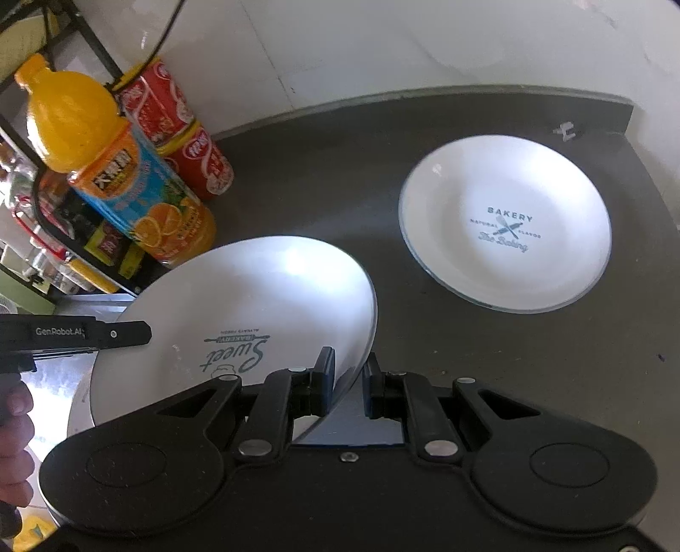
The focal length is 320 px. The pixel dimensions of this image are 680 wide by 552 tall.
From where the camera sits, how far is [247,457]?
2.05 inches

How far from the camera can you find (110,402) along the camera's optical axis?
13.9cm

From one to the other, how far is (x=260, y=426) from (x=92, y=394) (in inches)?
6.29

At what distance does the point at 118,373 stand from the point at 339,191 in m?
0.260

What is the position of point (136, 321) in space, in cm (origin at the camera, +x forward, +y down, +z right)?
(17.6, 2.6, -14.2)

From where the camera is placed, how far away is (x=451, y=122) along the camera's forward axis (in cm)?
31.1

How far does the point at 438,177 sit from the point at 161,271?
331mm

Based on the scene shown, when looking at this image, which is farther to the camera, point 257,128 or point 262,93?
point 257,128

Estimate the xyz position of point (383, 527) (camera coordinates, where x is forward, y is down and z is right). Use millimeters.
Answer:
(37, 37, 5)

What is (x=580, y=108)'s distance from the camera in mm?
250

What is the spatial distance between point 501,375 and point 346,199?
0.216 meters

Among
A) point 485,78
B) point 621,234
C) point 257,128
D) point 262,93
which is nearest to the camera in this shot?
point 621,234

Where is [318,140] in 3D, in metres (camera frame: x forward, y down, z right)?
(0.354, -0.171, -0.037)

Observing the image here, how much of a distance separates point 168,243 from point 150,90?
0.173 meters

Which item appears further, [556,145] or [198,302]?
[556,145]

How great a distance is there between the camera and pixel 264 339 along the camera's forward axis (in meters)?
0.195

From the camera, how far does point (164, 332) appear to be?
0.195 metres

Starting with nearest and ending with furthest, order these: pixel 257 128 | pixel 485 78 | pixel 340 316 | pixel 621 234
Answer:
pixel 340 316
pixel 621 234
pixel 485 78
pixel 257 128

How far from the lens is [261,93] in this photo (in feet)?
1.030

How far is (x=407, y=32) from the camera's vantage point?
0.779 feet

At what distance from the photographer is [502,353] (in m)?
0.205

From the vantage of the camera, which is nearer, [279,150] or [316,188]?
[316,188]

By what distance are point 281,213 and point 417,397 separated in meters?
0.283
